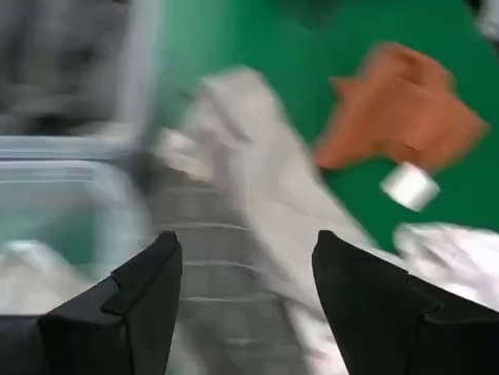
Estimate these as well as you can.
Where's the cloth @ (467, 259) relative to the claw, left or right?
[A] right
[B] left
[A] right
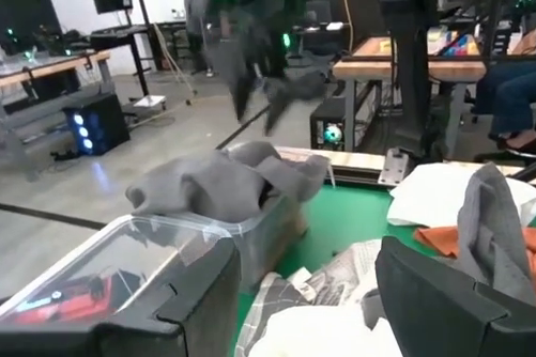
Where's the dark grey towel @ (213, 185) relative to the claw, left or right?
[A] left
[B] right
[A] left
